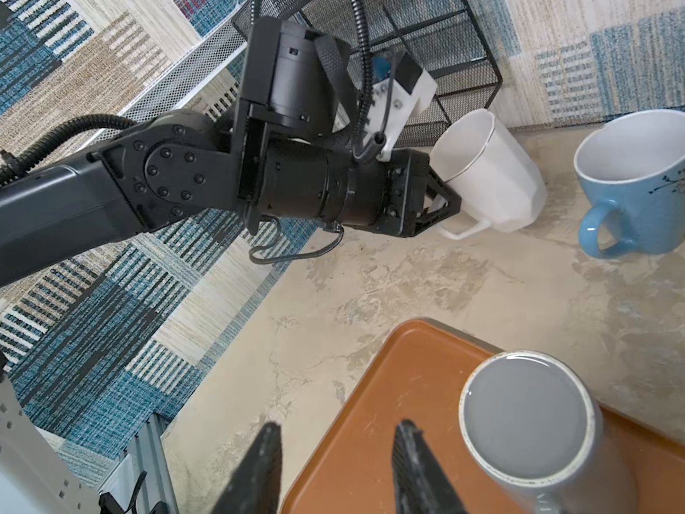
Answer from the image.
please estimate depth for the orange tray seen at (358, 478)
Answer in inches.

roughly 15.0 in

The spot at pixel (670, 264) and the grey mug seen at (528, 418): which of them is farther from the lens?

the spot at pixel (670, 264)

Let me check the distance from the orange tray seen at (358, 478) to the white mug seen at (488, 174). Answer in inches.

roughly 12.4 in

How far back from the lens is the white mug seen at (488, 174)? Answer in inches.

roughly 13.1 in

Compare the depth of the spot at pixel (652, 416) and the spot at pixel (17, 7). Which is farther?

the spot at pixel (17, 7)

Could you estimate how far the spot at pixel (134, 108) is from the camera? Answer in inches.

roughly 23.6 in

